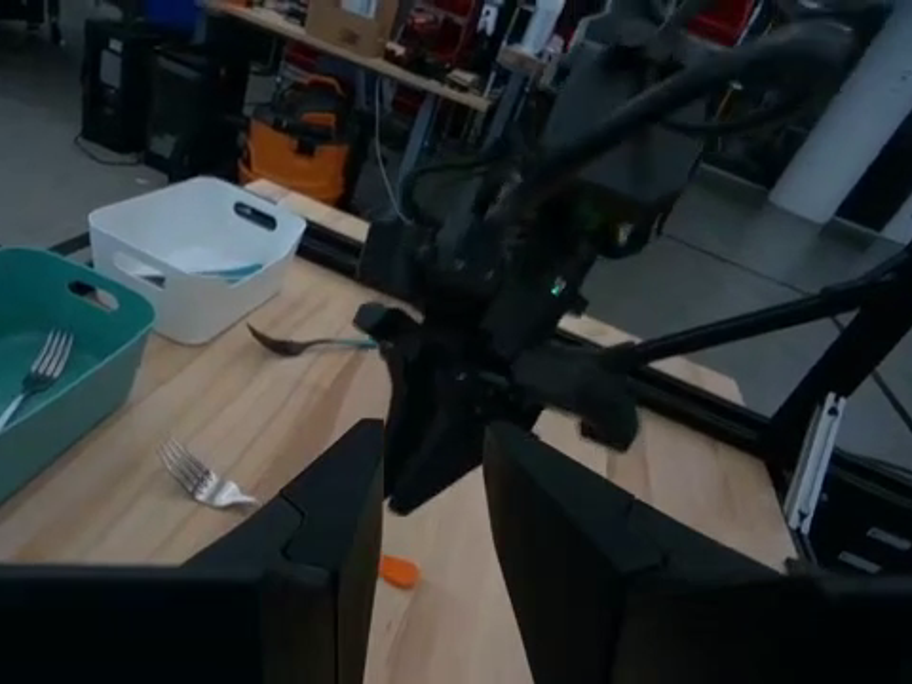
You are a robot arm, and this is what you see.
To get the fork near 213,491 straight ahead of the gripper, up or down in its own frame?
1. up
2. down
2.
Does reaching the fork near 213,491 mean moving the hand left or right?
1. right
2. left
2.
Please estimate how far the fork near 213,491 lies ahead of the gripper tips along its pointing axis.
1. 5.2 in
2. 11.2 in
2.
